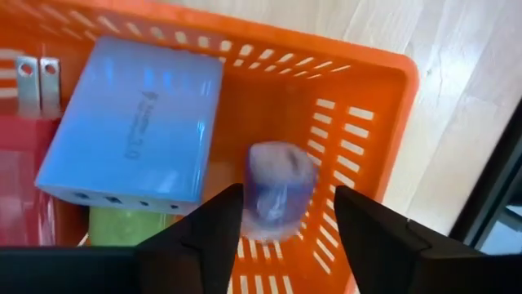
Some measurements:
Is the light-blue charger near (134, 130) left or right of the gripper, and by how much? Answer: 0.049 m to the left
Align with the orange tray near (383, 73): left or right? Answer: right
